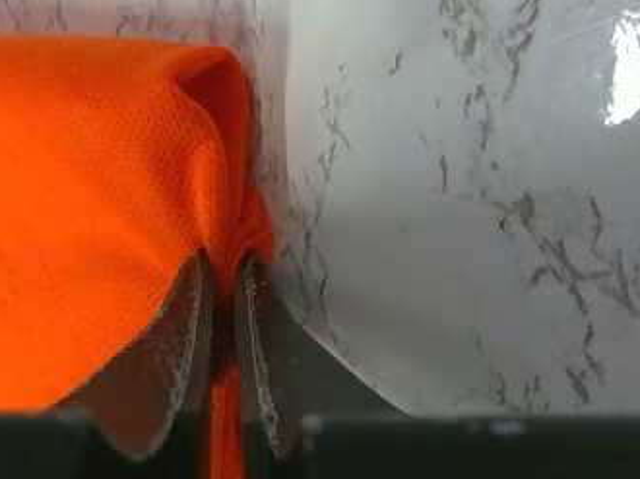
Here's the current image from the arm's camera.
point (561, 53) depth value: 9.8 cm
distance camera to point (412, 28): 11.1 cm
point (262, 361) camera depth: 9.5 cm
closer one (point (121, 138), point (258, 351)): Point (258, 351)
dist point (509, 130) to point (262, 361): 4.6 cm
